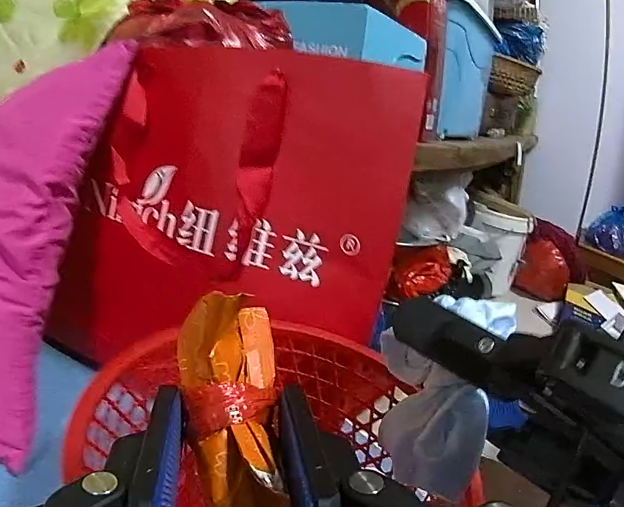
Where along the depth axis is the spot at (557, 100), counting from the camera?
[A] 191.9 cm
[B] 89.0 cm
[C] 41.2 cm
A
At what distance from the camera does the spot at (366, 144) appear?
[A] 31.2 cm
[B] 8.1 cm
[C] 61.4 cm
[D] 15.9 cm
A
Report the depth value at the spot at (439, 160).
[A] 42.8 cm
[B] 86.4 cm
B
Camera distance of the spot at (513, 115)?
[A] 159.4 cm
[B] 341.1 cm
A
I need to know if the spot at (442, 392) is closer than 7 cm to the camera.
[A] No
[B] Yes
A
